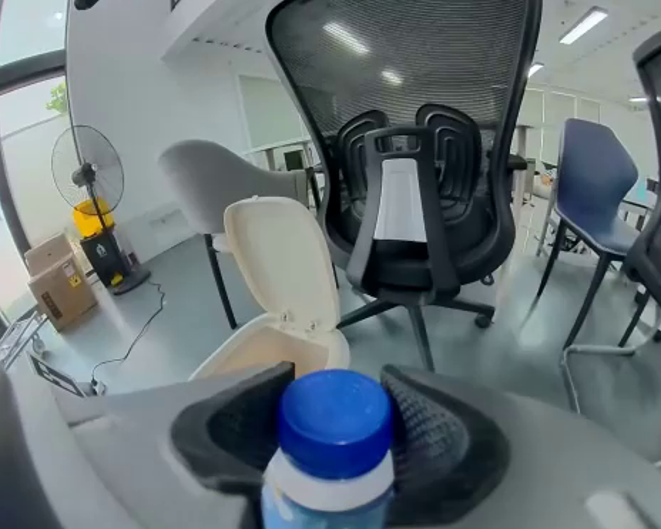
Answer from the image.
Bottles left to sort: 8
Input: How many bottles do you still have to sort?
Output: 8 bottles.
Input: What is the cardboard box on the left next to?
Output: The cardboard box is next to the standing fan.
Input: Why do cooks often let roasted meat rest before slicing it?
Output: Resting helps the meat keep more of its juices when it is cut.
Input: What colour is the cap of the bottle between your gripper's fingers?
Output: Blue.
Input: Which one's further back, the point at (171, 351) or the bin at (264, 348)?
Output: the point at (171, 351)
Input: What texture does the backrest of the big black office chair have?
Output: A see-through mesh.
